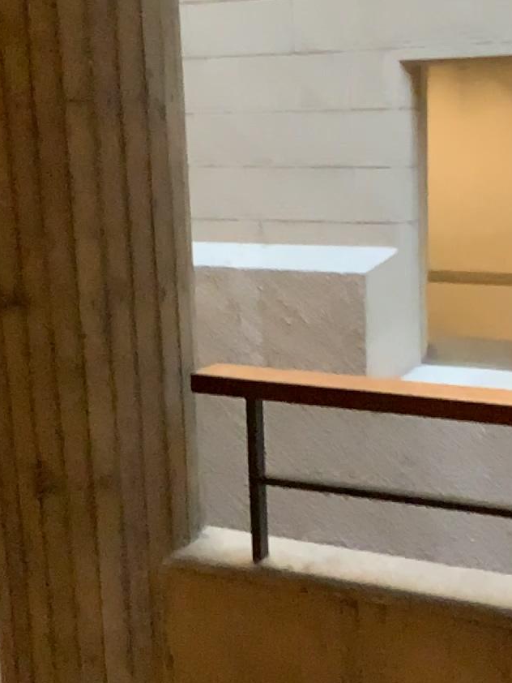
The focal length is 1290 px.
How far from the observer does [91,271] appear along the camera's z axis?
282 centimetres

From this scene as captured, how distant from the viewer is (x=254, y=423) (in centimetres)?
299

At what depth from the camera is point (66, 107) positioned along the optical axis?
2.74 m

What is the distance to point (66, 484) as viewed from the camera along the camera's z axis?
9.67 feet

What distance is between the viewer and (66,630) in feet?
9.92

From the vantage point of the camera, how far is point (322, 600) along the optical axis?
2.87 meters

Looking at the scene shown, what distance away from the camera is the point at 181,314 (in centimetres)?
311

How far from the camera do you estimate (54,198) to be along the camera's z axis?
2.80m

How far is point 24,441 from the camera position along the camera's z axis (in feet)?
9.75
